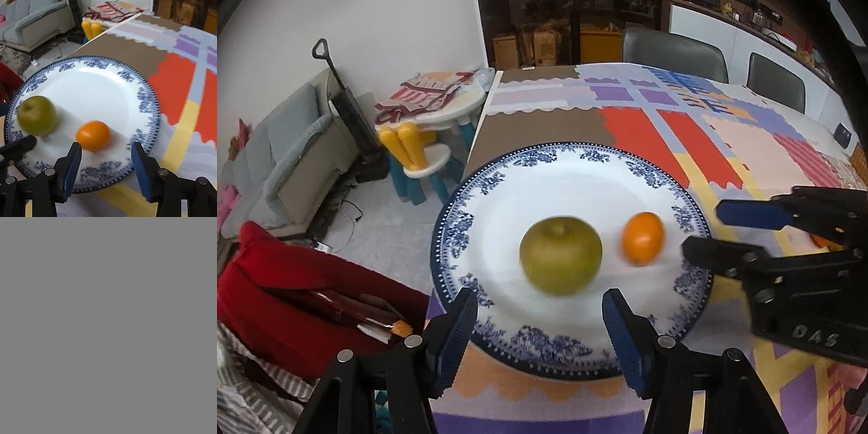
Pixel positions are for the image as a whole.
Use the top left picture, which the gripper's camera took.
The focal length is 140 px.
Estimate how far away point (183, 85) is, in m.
0.207
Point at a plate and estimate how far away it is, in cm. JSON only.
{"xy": [95, 87], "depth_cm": 20.7}
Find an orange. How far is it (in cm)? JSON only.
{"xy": [93, 135], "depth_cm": 13.7}
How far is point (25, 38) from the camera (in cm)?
124.2
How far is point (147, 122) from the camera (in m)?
0.161
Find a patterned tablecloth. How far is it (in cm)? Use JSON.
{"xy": [212, 115], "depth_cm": 17.0}
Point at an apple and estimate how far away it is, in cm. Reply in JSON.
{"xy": [36, 115], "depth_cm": 13.4}
